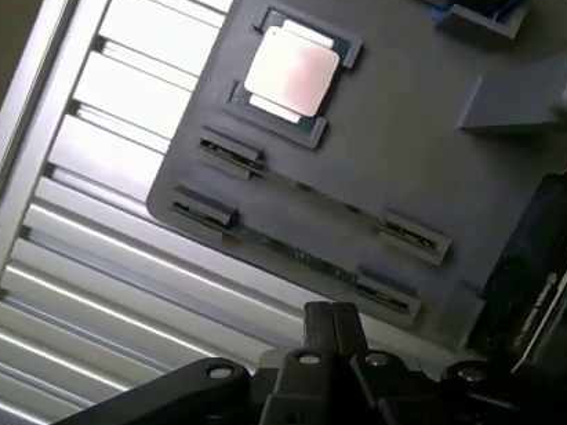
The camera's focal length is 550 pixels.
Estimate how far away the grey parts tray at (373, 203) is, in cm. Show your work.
Physical span ~ 16.7 cm
Opposite edges: (312, 288), (429, 12)
Span in pixels = sqrt((429 - 312)**2 + (288 - 12)**2) = 300 px
Depth = focal length * physical span / span in pixels = 550 * 16.7 / 300 = 30.6 cm
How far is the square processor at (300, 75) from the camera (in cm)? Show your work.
Physical span ~ 4.2 cm
Opposite edges: (256, 56), (328, 87)
Span in pixels = sqrt((328 - 256)**2 + (87 - 56)**2) = 78 px
Depth = focal length * physical span / span in pixels = 550 * 4.2 / 78 = 29.6 cm
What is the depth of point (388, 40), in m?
0.299
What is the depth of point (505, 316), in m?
0.246
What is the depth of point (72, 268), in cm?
31.8
